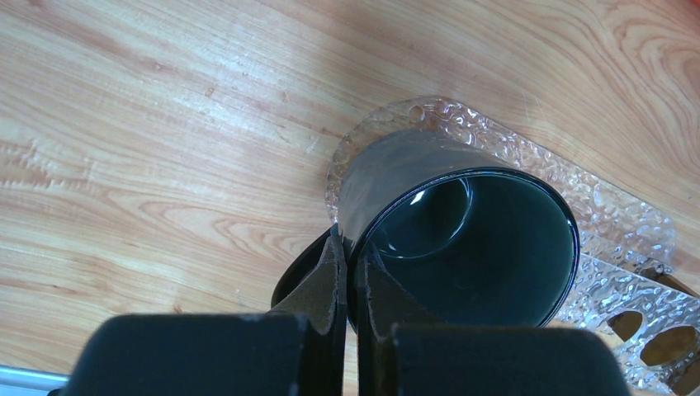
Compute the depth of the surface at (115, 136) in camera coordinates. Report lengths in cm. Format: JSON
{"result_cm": 19.4}

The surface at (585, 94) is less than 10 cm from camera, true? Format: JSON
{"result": false}

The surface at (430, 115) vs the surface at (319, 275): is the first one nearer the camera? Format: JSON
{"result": false}

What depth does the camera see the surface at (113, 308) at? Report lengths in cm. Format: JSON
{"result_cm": 24.6}

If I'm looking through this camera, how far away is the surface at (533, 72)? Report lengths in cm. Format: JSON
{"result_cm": 20.7}

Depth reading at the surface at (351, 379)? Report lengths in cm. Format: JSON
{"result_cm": 7.2}

